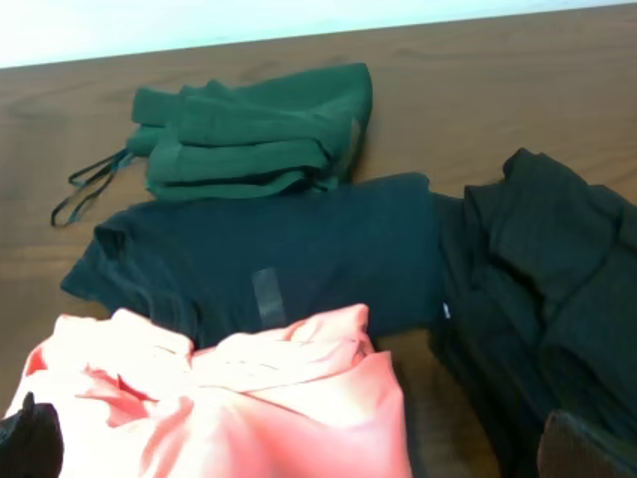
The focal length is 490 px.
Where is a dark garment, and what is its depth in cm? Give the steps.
Pixel: (229, 268)
Edge pixels: (67, 290), (437, 250)
Apparent size = sqrt((437 - 67)**2 + (290 - 250)**2) = 372 px
Actual size ~ 21.6 cm
Depth = focal length * actual size / apparent size = 490 * 21.6 / 372 = 28.5 cm
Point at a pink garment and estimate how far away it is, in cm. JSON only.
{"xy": [235, 442], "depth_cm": 19.2}
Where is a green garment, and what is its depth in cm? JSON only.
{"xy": [259, 140], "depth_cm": 30.0}
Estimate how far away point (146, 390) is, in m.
0.22
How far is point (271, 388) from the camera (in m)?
0.22
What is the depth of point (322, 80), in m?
0.39
